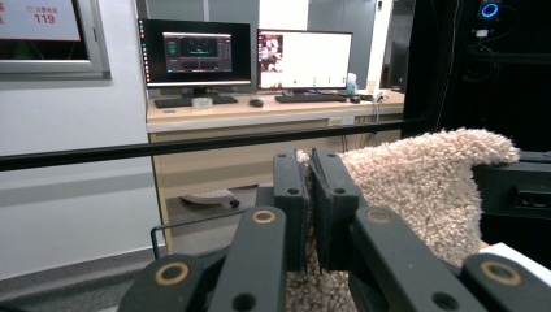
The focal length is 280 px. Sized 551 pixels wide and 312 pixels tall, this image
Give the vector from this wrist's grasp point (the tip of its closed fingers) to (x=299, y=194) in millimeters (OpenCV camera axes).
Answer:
(-4, 4, -32)

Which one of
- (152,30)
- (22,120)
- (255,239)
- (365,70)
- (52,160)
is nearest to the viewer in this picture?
(255,239)

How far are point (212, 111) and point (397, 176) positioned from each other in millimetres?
1337

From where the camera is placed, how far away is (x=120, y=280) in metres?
1.31

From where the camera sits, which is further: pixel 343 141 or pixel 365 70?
pixel 365 70

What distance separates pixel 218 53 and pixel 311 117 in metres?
0.64

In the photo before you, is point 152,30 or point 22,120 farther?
point 152,30

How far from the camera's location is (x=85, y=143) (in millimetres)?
1138

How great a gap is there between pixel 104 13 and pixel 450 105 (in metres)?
1.54

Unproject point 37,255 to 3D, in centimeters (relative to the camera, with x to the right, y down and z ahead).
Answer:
(-102.7, 43.2, 120.7)

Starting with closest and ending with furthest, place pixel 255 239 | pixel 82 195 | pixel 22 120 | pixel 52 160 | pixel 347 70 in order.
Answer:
1. pixel 255 239
2. pixel 52 160
3. pixel 22 120
4. pixel 82 195
5. pixel 347 70

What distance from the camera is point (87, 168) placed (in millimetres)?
1172

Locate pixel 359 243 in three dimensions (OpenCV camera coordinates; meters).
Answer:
(0.020, 0.021, 0.066)

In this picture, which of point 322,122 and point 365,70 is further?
point 365,70

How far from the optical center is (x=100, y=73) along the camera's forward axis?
3.515 feet

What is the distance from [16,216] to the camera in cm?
112.9

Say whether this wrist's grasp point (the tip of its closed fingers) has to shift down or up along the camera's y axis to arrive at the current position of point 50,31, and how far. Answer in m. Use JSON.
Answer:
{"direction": "up", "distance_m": 0.441}

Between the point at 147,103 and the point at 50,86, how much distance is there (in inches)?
17.52

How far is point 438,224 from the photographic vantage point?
0.11 m

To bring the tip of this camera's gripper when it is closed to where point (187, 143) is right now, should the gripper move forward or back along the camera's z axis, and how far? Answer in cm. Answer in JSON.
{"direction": "forward", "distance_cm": 90.2}

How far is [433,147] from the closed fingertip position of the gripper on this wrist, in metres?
0.06

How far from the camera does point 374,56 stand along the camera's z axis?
2575 millimetres

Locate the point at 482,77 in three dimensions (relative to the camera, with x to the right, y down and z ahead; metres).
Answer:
(0.966, -0.363, 1.293)

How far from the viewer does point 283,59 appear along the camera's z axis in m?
1.69

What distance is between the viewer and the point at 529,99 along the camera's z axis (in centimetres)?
120.1

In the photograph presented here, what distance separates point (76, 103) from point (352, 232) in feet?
4.28

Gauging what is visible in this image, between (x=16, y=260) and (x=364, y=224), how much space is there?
1634 mm
